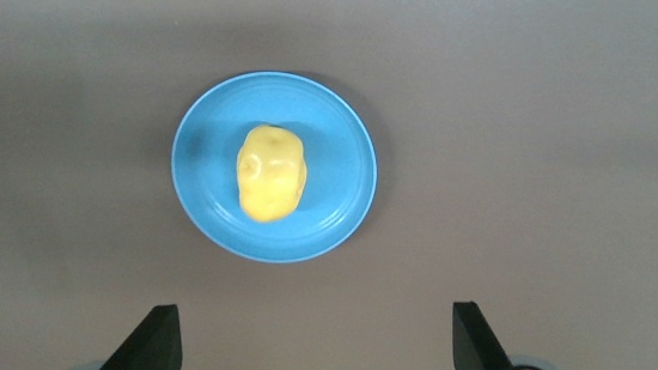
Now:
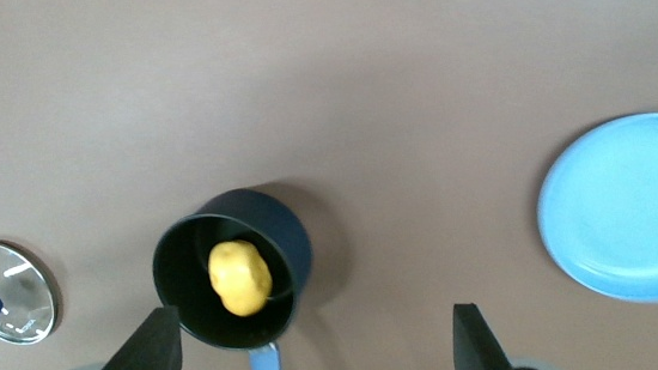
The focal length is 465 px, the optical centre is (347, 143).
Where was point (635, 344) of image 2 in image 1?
[252, 302]
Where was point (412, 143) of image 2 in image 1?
[61, 32]
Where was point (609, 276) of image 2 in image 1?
[234, 229]
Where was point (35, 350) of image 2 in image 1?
out of view
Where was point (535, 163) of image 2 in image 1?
[188, 95]
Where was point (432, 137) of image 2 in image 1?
[85, 32]
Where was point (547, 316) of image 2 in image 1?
[174, 258]
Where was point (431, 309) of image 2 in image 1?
[56, 225]
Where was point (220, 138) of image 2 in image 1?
out of view
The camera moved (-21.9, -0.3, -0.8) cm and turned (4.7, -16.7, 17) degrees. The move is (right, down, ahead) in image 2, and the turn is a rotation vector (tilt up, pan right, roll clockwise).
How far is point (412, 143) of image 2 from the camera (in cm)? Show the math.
Same point in image 1: (61, 32)
Lens distortion: small
Corrected for the turn = (61, 32) rotated by (-4.7, 16.7, -17) degrees = (212, 140)
Parallax in x = 212 - 412 = -200 px
Pixels from centre = 212 - 347 = -135 px
Depth = (focal length * move right - pixels from centre * move ahead) / parallax = (465 * (-21.9) - (-135) * (-0.8)) / (-200) = (-10183.5 - 108) / (-200) = -10291.5 / (-200) = 51.5 cm
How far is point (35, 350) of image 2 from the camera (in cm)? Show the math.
Same point in image 1: out of view, so can't triangulate
Depth by eye ≈ 72.6 cm
